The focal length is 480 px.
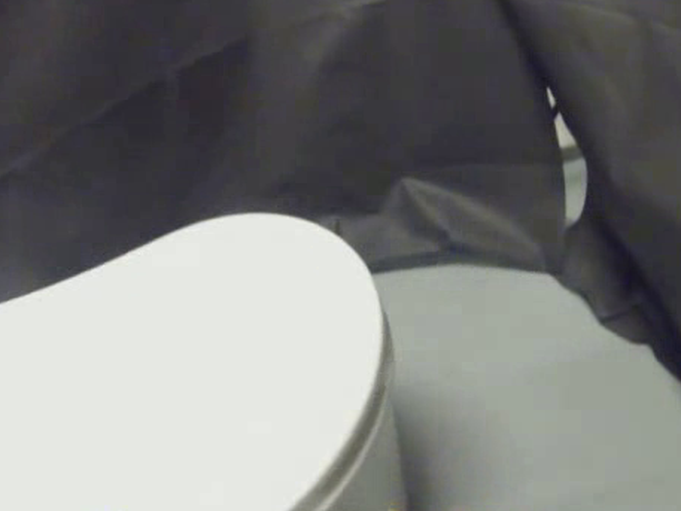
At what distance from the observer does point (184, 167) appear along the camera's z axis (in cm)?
90.9

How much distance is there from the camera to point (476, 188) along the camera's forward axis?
2.957 feet

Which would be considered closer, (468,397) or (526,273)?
(468,397)

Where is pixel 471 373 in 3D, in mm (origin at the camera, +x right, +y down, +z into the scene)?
(198, 190, 671)

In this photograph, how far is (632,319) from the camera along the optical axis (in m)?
0.66

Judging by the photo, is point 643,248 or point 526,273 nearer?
point 643,248

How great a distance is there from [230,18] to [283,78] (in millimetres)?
168

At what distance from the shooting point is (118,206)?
3.006ft

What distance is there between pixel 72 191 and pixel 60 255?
188mm

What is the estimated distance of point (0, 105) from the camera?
0.70 meters

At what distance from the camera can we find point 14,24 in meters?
0.61

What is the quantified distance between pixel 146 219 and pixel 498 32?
80.8cm

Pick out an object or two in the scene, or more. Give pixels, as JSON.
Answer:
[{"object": "white toilet", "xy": [337, 490]}]

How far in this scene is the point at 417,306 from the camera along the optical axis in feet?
2.78

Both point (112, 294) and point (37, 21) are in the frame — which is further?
point (37, 21)

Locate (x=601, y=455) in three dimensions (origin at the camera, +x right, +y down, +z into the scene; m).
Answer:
(0.341, 0.260, 0.486)

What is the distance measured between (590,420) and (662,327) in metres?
0.23

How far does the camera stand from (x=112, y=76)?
0.75m
